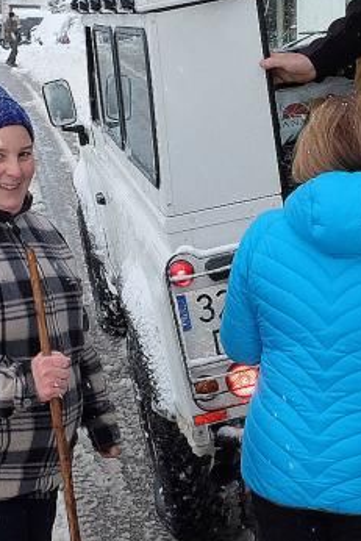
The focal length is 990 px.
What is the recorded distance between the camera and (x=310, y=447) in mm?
2378

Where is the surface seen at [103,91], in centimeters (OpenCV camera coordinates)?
(-46, -107, 606)

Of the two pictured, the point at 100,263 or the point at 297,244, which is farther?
the point at 100,263

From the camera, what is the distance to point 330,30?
12.7 feet

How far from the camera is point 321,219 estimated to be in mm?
2259

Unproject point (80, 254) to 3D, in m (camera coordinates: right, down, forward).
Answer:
(-0.89, -0.14, 8.81)

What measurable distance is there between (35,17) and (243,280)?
60.9 meters

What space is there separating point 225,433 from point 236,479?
0.67 metres

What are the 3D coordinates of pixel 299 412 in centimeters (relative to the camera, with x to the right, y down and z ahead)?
(29, 35, 239)

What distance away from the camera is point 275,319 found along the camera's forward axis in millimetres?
2397

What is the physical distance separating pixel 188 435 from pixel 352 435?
1195 millimetres

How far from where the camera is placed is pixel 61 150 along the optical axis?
1489 cm

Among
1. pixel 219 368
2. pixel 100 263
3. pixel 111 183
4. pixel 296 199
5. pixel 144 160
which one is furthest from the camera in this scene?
pixel 100 263

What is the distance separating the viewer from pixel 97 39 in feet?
19.7

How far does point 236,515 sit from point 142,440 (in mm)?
961

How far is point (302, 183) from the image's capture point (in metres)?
2.48

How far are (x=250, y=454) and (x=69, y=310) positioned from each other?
620 mm

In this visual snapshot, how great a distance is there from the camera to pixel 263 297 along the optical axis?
2.40 metres

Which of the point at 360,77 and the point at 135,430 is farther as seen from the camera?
the point at 135,430

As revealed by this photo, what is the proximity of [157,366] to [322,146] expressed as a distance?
1.54m

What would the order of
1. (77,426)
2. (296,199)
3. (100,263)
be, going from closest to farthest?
1. (296,199)
2. (77,426)
3. (100,263)

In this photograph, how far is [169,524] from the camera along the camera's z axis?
399cm

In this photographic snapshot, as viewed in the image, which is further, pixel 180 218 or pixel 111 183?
pixel 111 183
